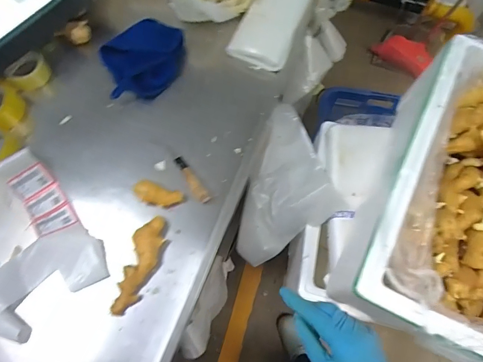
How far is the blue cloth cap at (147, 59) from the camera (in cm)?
74.7
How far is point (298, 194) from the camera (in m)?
0.758
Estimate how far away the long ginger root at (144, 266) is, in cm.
61.0
